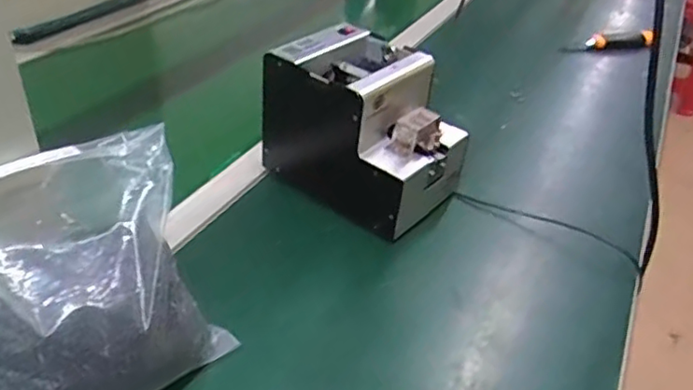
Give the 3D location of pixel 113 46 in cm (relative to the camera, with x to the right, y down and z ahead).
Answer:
(-43.4, -27.7, 113.6)

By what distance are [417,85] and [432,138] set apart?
6.5 centimetres

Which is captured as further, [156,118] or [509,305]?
[156,118]

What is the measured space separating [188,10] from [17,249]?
0.904 metres

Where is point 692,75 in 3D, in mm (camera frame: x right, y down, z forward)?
(1383, -480, 2439)

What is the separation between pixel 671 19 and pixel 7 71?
46.53 inches

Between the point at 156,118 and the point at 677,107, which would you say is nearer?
the point at 156,118

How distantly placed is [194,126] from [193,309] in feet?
2.829

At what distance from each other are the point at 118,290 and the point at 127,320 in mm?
22

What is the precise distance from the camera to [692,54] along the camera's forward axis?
2.398 metres

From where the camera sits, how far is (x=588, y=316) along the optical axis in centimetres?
53.4

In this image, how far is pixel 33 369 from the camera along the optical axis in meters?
0.360

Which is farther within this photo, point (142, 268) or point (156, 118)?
point (156, 118)

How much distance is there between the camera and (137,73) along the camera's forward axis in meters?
1.184

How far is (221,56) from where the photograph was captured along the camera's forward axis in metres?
1.238

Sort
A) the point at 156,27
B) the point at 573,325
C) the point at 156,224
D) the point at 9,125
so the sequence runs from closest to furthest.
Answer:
the point at 9,125, the point at 156,224, the point at 573,325, the point at 156,27

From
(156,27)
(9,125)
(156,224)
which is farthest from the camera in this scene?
(156,27)

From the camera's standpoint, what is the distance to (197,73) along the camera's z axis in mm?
1238

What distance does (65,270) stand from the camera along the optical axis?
39.0 cm

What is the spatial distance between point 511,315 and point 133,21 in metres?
0.918

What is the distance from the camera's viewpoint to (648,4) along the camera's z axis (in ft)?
4.318

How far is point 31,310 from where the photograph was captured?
359 millimetres

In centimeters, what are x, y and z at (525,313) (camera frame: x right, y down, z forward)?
(15.8, 10.5, 53.8)
